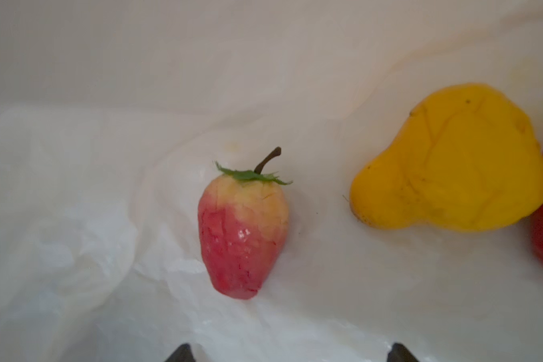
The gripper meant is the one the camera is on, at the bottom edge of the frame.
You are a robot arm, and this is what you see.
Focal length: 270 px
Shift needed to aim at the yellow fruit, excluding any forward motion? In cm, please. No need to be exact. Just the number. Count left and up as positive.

[-7, 5]

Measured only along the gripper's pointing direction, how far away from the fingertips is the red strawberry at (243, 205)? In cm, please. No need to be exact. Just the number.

6

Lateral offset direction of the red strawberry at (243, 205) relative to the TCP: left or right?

left

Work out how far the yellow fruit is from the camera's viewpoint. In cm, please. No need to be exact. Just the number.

11

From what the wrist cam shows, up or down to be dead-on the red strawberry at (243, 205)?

up

